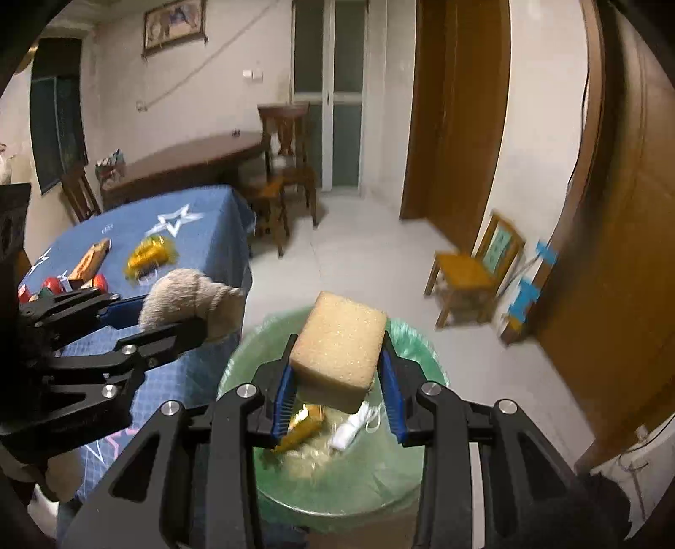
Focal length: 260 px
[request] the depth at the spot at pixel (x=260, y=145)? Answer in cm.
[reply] 116.0 cm.
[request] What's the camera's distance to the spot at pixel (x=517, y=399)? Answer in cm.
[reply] 79.9 cm.
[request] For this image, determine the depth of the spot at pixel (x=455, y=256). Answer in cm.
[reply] 112.9 cm.
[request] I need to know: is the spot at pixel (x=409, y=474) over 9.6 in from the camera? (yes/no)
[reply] No.
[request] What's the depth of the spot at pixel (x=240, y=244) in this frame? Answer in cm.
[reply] 58.9 cm.
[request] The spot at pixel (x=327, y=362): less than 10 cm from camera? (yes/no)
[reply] Yes.
